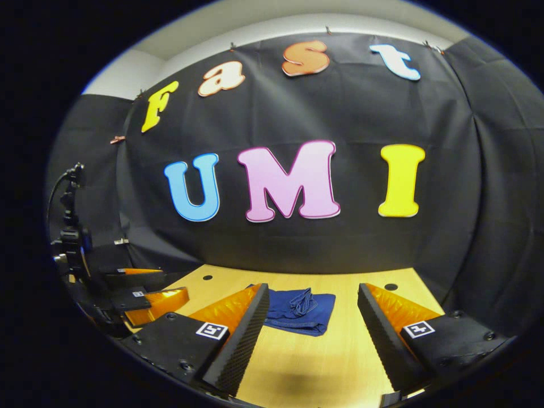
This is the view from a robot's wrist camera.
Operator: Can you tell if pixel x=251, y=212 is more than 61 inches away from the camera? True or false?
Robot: False
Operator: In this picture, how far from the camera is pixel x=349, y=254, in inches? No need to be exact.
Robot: Approximately 28 inches
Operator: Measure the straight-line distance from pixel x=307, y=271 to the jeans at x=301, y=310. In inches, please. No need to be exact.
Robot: Approximately 12 inches
